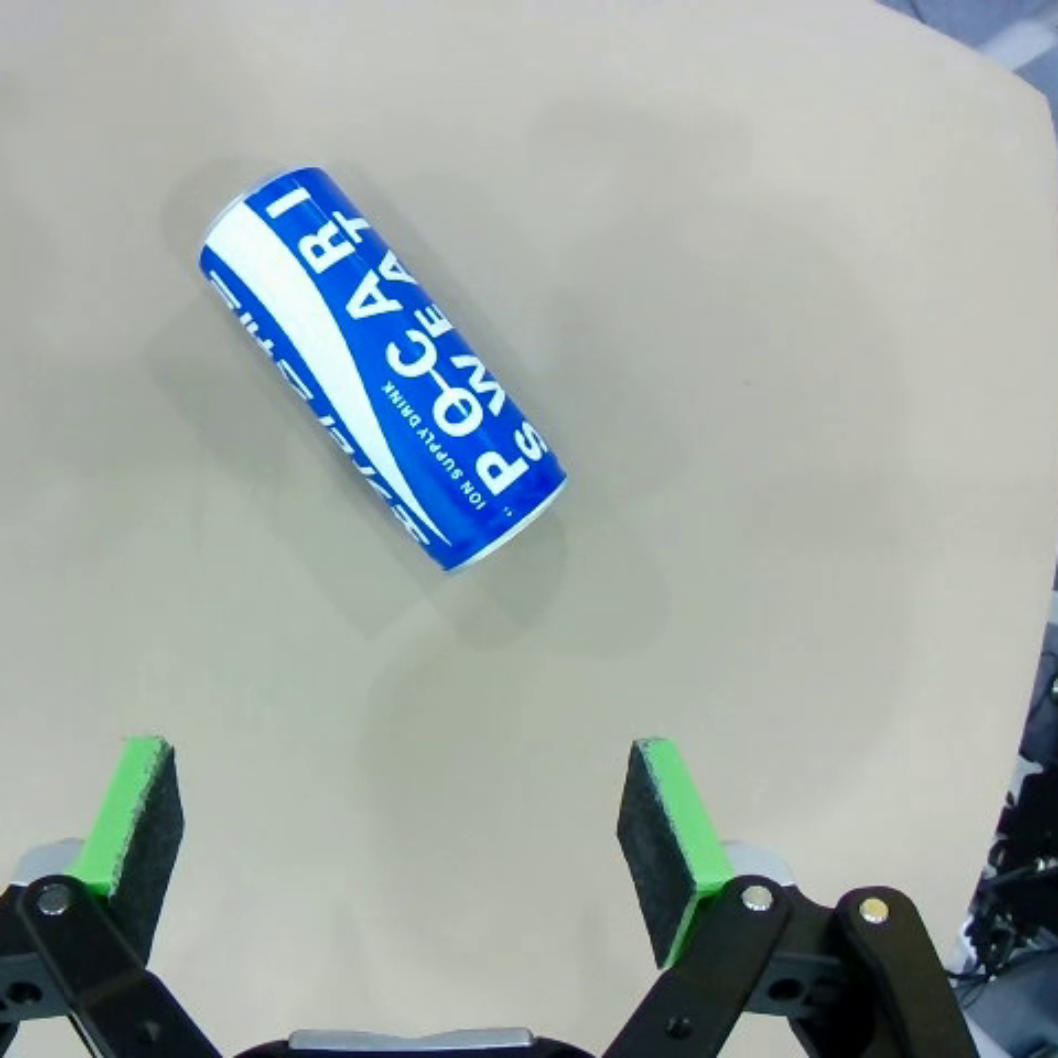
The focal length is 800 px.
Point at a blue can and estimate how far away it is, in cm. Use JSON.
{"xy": [384, 402], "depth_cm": 22.9}
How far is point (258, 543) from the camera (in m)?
0.28
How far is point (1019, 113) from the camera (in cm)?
27.8
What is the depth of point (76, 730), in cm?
28.1
